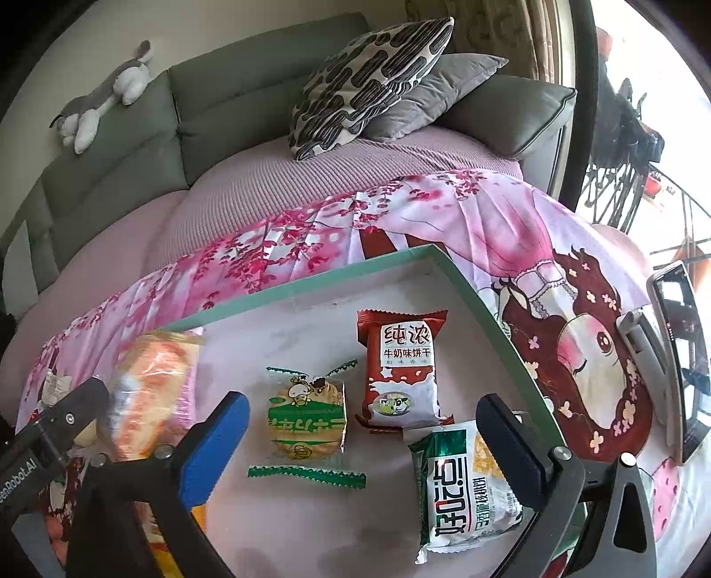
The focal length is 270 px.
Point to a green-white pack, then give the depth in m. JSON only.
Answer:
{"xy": [467, 485], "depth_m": 0.101}

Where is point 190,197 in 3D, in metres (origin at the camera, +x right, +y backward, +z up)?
(-0.402, -0.515, 0.277)

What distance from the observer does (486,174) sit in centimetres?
35.1

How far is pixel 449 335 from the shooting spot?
185 millimetres

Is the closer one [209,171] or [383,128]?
[383,128]

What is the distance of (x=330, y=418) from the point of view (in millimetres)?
142

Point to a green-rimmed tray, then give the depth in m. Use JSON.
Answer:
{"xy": [338, 274], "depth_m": 0.213}

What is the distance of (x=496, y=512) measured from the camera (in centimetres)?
9.1

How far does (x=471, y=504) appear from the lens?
95 millimetres

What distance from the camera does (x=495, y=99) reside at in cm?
40.1

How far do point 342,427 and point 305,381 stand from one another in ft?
0.120

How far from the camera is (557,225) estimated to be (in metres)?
0.254

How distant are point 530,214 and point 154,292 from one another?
0.495 metres

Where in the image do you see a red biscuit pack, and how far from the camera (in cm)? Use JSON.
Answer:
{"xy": [402, 369], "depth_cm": 15.1}

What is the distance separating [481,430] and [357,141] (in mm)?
536

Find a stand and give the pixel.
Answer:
(676, 356)

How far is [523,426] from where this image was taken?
0.248 ft

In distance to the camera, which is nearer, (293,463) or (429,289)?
(293,463)

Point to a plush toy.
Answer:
(107, 96)

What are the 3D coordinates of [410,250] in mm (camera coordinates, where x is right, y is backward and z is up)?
(40, -212, 50)

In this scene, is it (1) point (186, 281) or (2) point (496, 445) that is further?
(1) point (186, 281)

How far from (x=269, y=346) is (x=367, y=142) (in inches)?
17.29

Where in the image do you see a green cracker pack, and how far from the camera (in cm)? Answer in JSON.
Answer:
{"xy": [307, 420], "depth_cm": 14.2}
